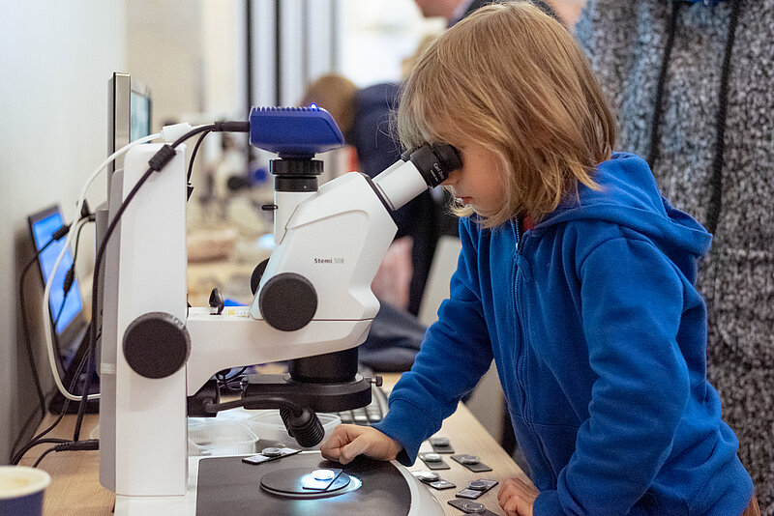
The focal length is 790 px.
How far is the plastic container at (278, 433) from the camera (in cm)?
113.4
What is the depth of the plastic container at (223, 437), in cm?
107.7
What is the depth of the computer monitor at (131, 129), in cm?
108.3
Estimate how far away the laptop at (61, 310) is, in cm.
137.7
